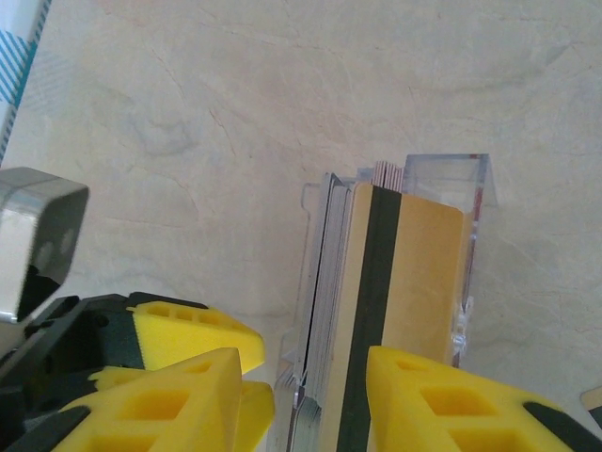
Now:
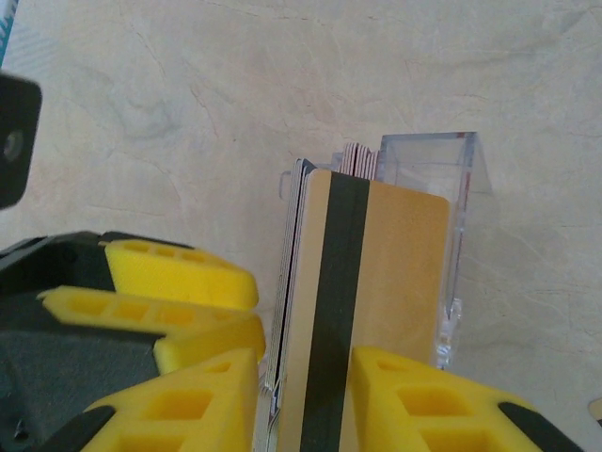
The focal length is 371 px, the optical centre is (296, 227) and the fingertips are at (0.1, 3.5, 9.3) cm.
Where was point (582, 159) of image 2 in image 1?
[569, 175]
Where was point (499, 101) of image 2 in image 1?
[494, 123]
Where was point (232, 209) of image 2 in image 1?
[249, 220]
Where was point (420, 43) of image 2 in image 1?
[423, 71]
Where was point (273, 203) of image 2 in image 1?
[287, 215]
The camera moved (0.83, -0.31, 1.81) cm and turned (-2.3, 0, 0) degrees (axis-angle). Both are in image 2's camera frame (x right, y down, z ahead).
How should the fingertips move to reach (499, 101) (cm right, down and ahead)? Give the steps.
In image 1: (494, 123)
Lens distortion: small
Without the rotation = (494, 123) rotated by (2.3, 0, 0) degrees = (496, 107)
Parallax in y = 107 - 101 = 6 px, too small to triangulate
Depth by eye: about 17.1 cm
Right of the camera: about 9.5 cm
Down from the camera: about -5.9 cm
Offset = (right, down, depth) - fingertips = (9.5, -5.9, 17.1) - (0.1, 3.5, 9.3) = (9.4, -9.4, 7.8) cm
Between the fingers? no
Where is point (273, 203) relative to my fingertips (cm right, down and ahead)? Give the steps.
In image 1: (287, 215)
Lens distortion: small
Without the rotation = (287, 215) rotated by (2.3, 0, 0) degrees = (287, 200)
Parallax in x = 287 - 273 = 14 px
Pixels from centre = 287 - 296 = -9 px
Depth = (focal length * move right - pixels from centre * move ahead) / parallax = (371 * 0.83 - (-9) * 1.81) / 14 = (307.93 - (-16.29)) / 14 = 324.22 / 14 = 23.2 cm
Right of the camera = (x - centre x) * depth / focal length = (273 - 296) * 23.2 / 371 = -1.4 cm
Down from the camera = (y - centre y) * depth / focal length = (203 - 227) * 23.2 / 371 = -1.5 cm
Offset = (right, down, depth) - fingertips = (-1.4, -1.5, 23.2) - (0.1, 3.5, 9.3) = (-1.5, -5.0, 13.9) cm
Between the fingers? no
